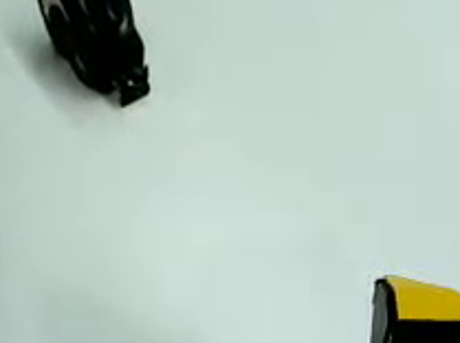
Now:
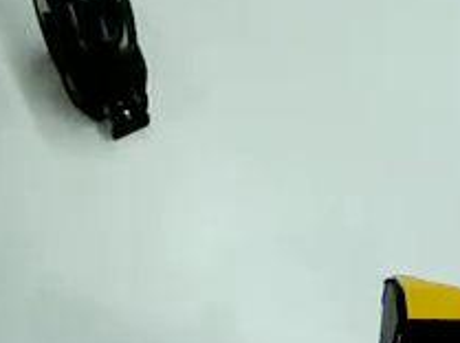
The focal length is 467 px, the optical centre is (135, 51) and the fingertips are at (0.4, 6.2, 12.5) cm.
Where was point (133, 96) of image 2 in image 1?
[135, 69]
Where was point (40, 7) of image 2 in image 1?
[46, 1]
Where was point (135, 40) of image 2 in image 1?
[132, 23]
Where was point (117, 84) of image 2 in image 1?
[121, 60]
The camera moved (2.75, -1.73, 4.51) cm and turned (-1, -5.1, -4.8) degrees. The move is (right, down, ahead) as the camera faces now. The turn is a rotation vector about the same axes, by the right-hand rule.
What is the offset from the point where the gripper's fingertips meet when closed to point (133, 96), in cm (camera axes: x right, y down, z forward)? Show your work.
Same point in image 1: (135, 69)
Lens distortion: small
Corrected for the turn = (135, 69) rotated by (1, 5.1, 4.8) degrees = (175, 63)
Parallax in x = 175 - 133 = 42 px
Pixels from centre = 175 - 135 = 40 px
Depth = (focal length * move right - pixels from centre * move ahead) / parallax = (467 * 2.75 - 40 * 4.51) / 42 = (1284.25 - 180.4) / 42 = 1103.85 / 42 = 26.3 cm
Right of the camera = (x - centre x) * depth / focal length = (133 - 135) * 26.3 / 467 = -0.1 cm
Down from the camera = (y - centre y) * depth / focal length = (96 - 51) * 26.3 / 467 = 2.5 cm
From the fingertips = (right, down, depth) - fingertips = (-0.1, 2.5, 26.3) - (0.4, 6.2, 12.5) = (-0.5, -3.7, 13.8) cm
Would the fingertips close on that exact spot? no
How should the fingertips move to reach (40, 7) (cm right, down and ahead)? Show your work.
Same point in image 1: (46, 1)
Lens distortion: small
Corrected for the turn = (46, 1) rotated by (1, 5.1, 4.8) degrees = (93, -12)
Parallax in x = 93 - 40 = 53 px
Pixels from centre = 93 - 135 = -42 px
Depth = (focal length * move right - pixels from centre * move ahead) / parallax = (467 * 2.75 - (-42) * 4.51) / 53 = (1284.25 - (-189.42)) / 53 = 1473.67 / 53 = 27.8 cm
Right of the camera = (x - centre x) * depth / focal length = (40 - 135) * 27.8 / 467 = -5.7 cm
Down from the camera = (y - centre y) * depth / focal length = (7 - 51) * 27.8 / 467 = -2.6 cm
From the fingertips = (right, down, depth) - fingertips = (-5.7, -2.6, 27.8) - (0.4, 6.2, 12.5) = (-6.1, -8.8, 15.3) cm
Would the fingertips close on that exact spot? no
